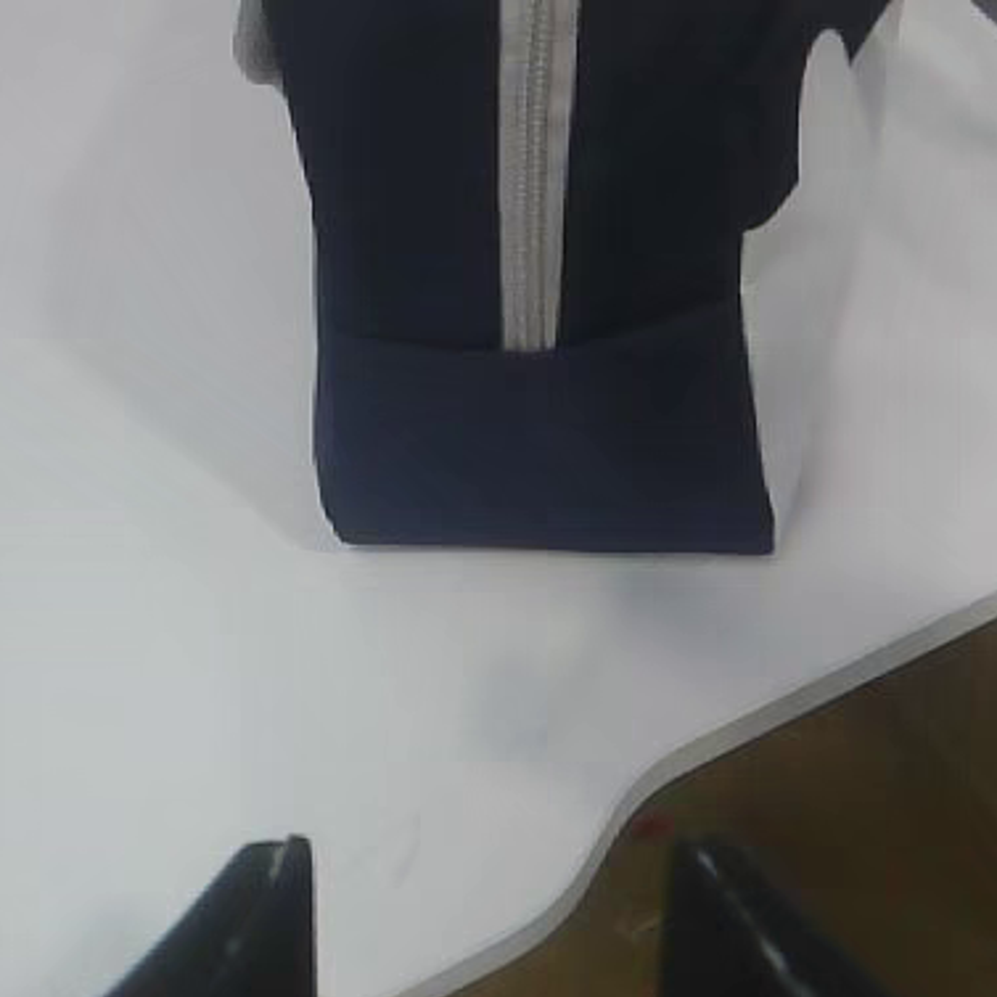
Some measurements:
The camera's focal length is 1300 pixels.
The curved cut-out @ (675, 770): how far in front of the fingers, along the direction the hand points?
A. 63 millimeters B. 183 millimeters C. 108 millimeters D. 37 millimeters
B.
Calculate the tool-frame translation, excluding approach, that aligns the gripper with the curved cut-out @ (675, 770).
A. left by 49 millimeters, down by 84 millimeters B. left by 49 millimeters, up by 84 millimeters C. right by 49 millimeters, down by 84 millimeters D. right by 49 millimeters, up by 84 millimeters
C.
